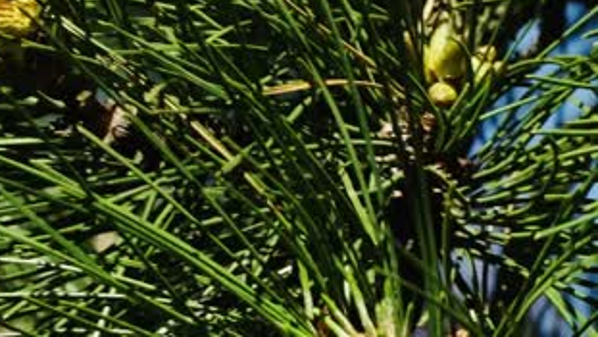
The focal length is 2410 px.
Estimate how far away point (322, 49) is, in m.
0.65
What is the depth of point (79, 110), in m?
0.71
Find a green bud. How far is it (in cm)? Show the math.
Pixel: (445, 56)
Opposite edges: (443, 24), (445, 79)
Span in pixels = √((445 - 443)² + (79 - 24)²) = 55 px
Real span ≈ 1.7 cm
Distance from the camera = focal length · real span / span in pixels = 2410 · 1.7 / 55 = 74.5 cm
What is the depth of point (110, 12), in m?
0.67
